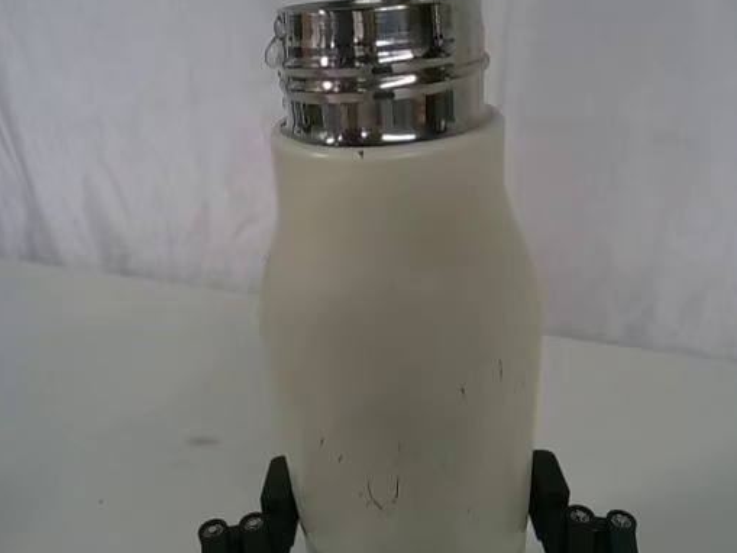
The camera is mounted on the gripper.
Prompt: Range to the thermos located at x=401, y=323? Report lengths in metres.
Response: 0.118 m

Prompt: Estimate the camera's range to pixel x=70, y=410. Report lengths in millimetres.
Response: 379 mm

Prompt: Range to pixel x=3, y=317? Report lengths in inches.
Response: 19.9 in

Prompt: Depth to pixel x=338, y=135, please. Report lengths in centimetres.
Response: 11.1 cm

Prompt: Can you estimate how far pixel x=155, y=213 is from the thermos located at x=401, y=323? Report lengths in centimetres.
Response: 52.4 cm

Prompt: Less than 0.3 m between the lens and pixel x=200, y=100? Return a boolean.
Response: False

